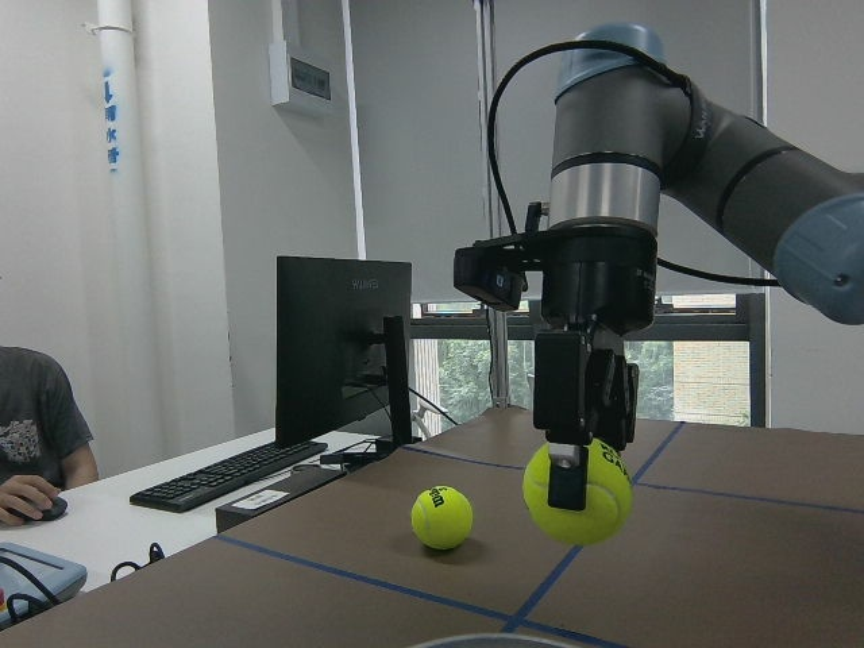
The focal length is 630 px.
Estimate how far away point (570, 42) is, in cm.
44.3
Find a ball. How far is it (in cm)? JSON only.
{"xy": [442, 516], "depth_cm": 67.3}
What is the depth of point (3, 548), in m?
0.92
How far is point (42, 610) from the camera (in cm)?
64.0
